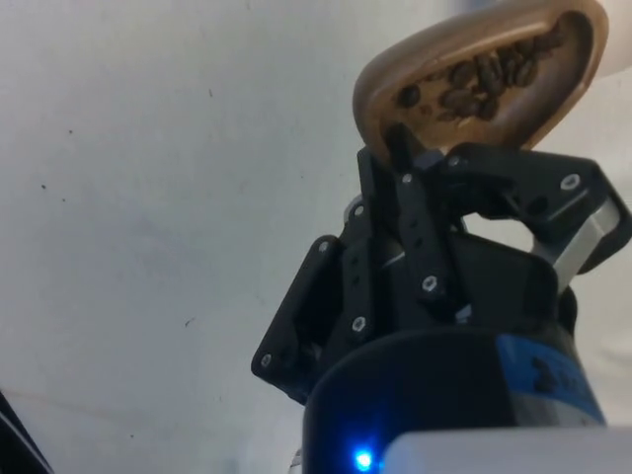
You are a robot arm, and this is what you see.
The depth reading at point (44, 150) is four hundred seventy-eight millimetres.
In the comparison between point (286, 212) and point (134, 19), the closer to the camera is point (134, 19).
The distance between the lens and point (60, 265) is five hundred fifty-three millimetres.
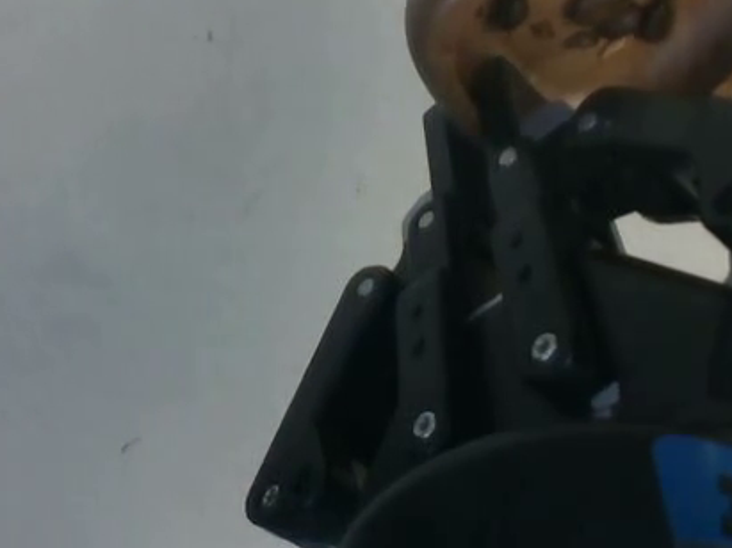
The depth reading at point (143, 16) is four hundred fifty millimetres.
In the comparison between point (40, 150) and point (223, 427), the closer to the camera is point (40, 150).
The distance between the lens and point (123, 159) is four hundred ninety millimetres.
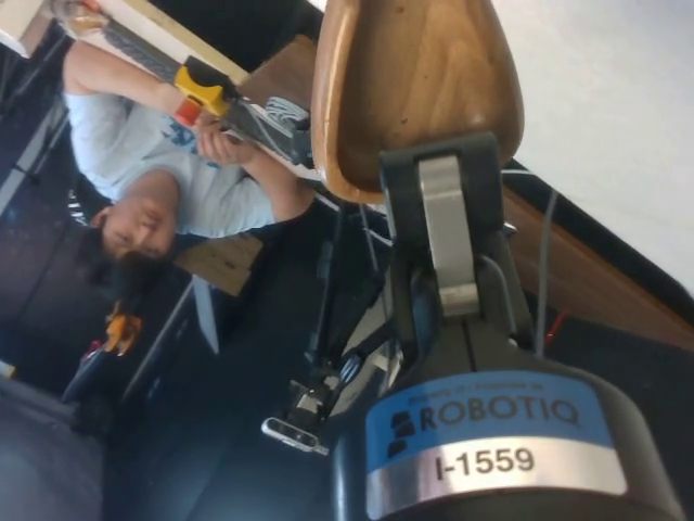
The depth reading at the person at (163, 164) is one thousand six hundred sixty-seven millimetres.
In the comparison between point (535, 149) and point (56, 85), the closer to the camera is point (535, 149).
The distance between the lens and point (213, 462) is three thousand twenty-four millimetres.
